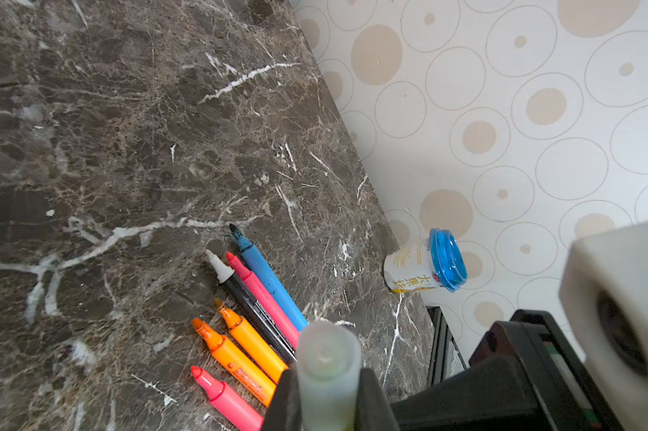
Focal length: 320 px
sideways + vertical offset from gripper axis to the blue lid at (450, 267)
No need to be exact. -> It's 18cm to the right and 21cm down in the gripper's frame.
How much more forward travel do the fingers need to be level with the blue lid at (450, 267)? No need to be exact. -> 32cm ahead.
